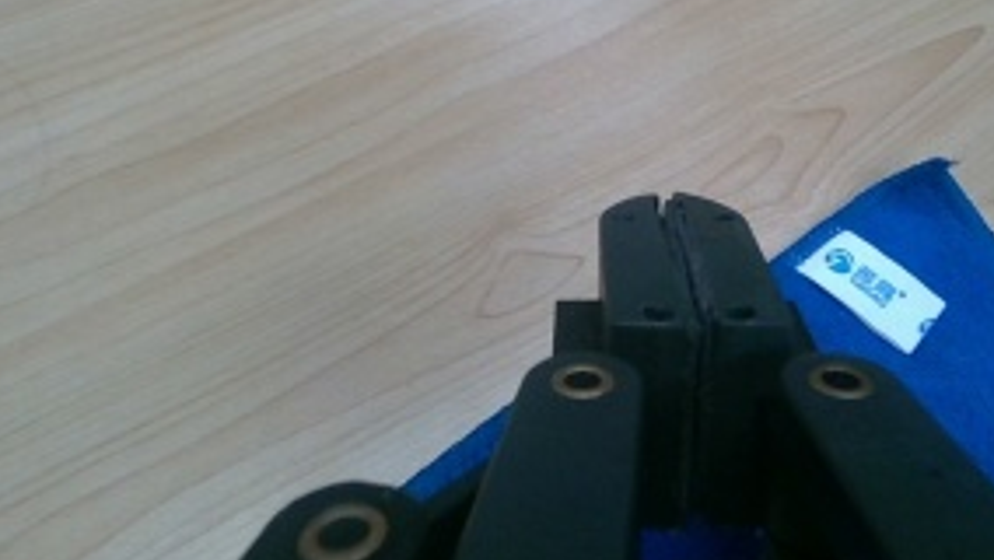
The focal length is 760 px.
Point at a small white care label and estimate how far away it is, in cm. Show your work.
Pixel: (869, 281)
Opposite edges: (824, 247), (925, 329)
Size in the image = √((925 − 824)² + (329 − 247)²) = 130 px
True size ≈ 3.3 cm
Depth = focal length × true size / size in the image = 760 × 3.3 / 130 = 19.3 cm
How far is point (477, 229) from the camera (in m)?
0.20
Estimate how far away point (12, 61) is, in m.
0.22
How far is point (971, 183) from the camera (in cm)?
22.8
